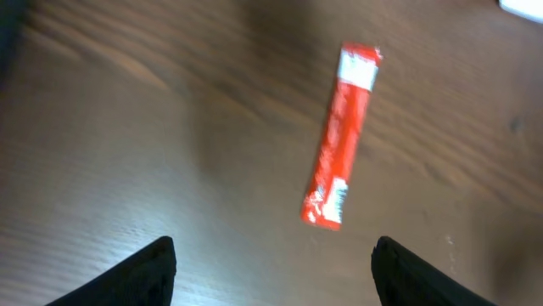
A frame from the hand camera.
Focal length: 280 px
Is the claw left of the barcode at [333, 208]? Yes or no?
Answer: Yes.
Hey, the place where the red sachet at [361, 58] is: how would the barcode at [333, 208] have to move to get there, in the camera's left/right, up/down and forward/back? Measure in cm.
Answer: Right: 2.6 centimetres, up: 13.3 centimetres, forward: 0.5 centimetres.
